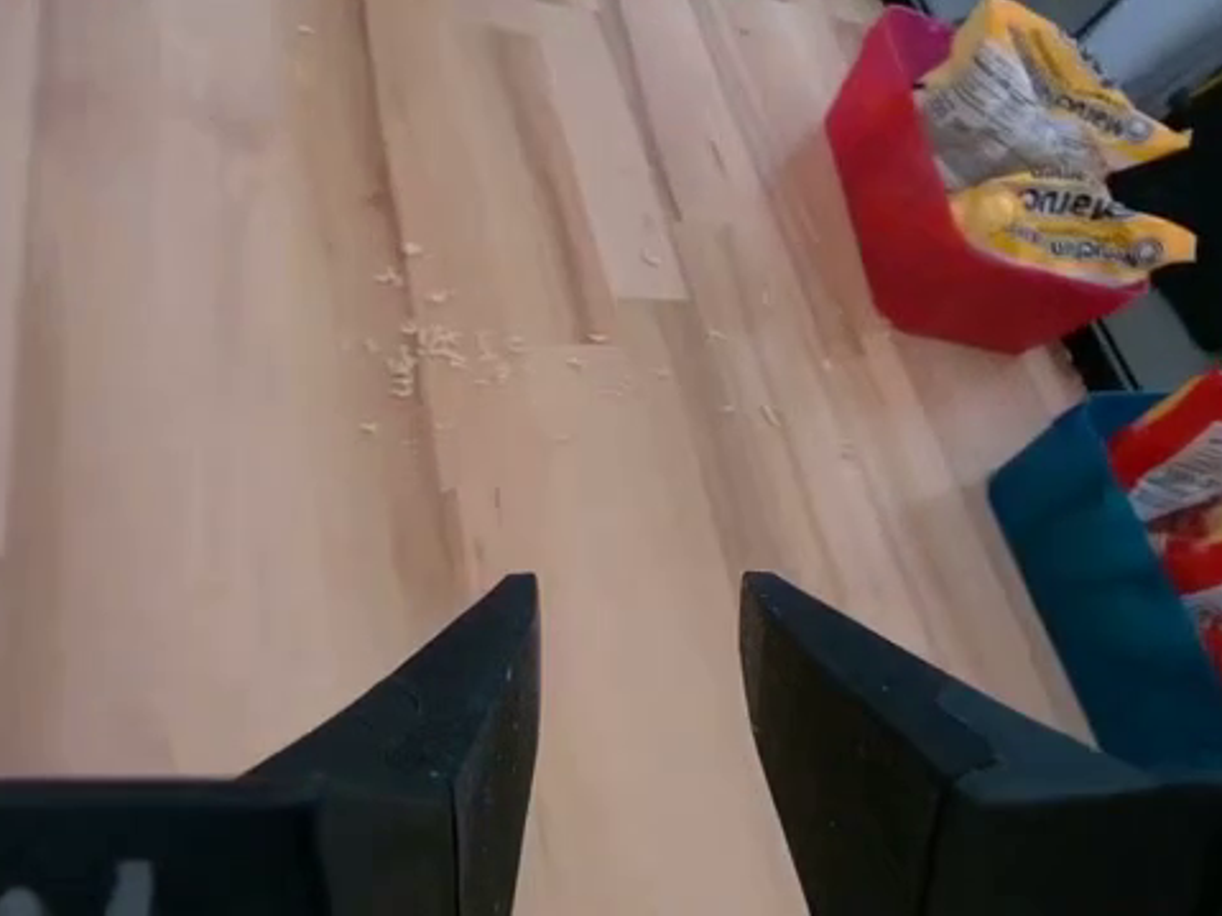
Question: Suppose two copies of the yellow packet at 1049,223 slid sideways at the same speed in opposite directions. Which way, left or right, is the one that exits the photo last going?
Answer: Left.

Question: To retreat from the yellow packet at 1049,223, should a gripper at the image's centre head left or right in the picture?
Answer: Left.

